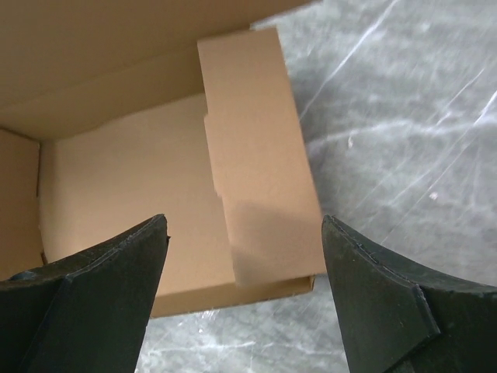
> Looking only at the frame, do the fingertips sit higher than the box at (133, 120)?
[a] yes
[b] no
b
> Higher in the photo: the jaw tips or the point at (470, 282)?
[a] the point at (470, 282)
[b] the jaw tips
b
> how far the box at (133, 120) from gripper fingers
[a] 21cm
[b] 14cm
a
